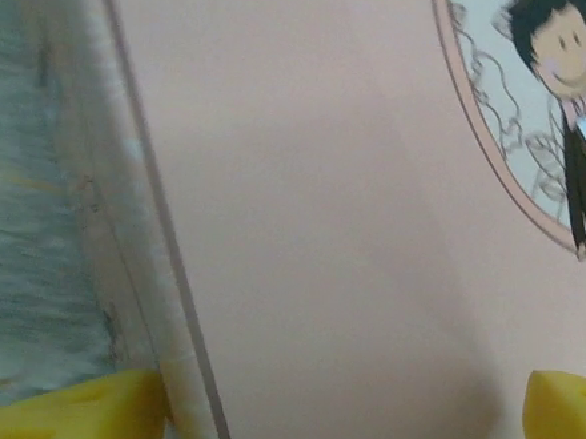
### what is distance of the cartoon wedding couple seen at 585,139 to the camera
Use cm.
12.9 cm

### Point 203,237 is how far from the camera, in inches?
3.1 in

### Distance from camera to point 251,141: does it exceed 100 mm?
No

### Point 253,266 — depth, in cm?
8.2 cm

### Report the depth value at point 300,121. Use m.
0.088 m

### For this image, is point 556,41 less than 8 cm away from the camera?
No

